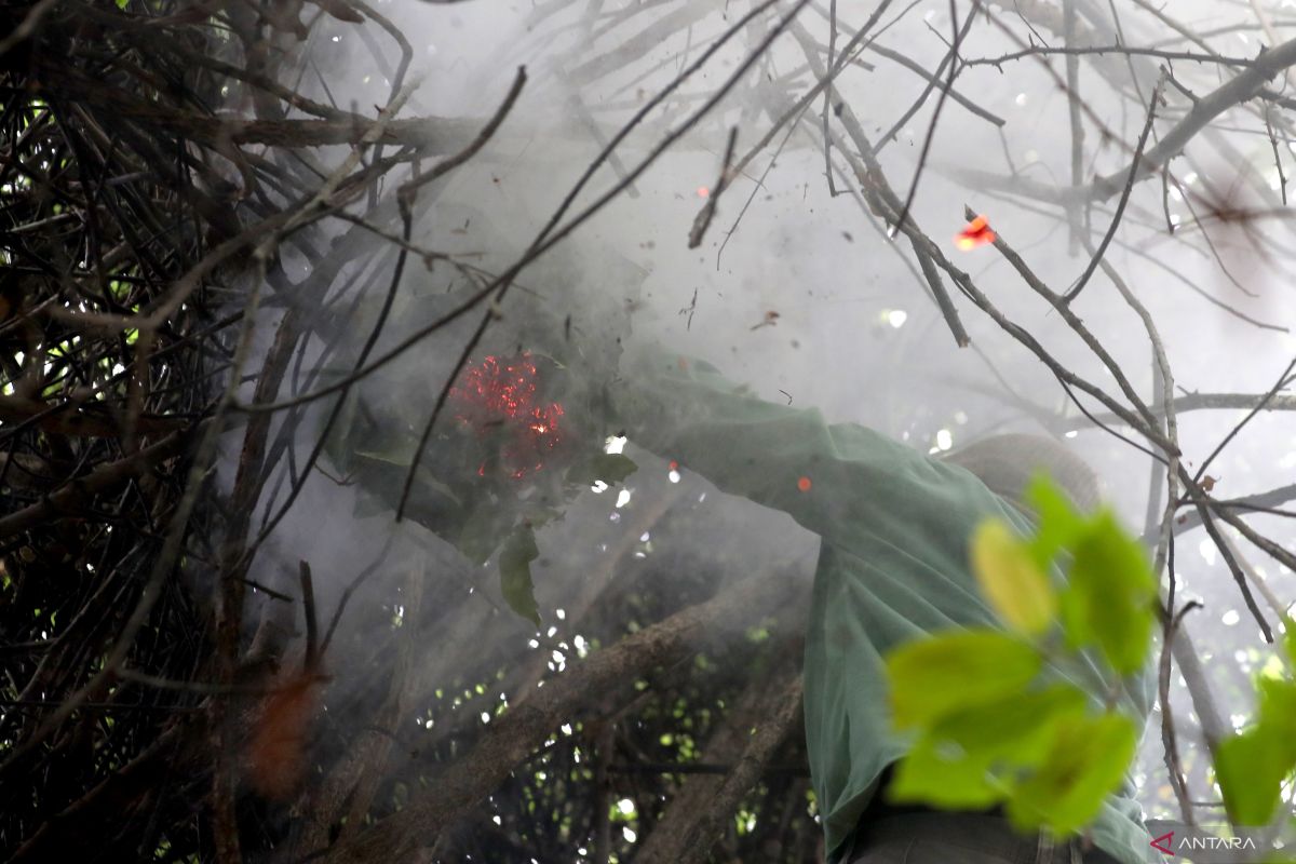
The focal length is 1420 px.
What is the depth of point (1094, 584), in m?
0.70
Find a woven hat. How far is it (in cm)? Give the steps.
Position in the image: (1023, 466)
Endpoints: (942, 455), (1096, 482)
Size in the image = sqrt((1096 - 942)^2 + (482 - 455)^2) = 156 px
Real size ≈ 22.7 cm
Depth = focal length * real size / size in the image = 1420 * 22.7 / 156 = 206.6 cm
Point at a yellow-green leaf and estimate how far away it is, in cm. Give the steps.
Position in the image: (957, 673)
Endpoints: (890, 690), (1037, 651)
Size in the image = sqrt((1037 - 890)^2 + (690 - 651)^2) = 152 px
Real size ≈ 7.4 cm
Depth = focal length * real size / size in the image = 1420 * 7.4 / 152 = 69.1 cm
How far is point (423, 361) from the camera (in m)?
1.63
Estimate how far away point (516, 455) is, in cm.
162.1
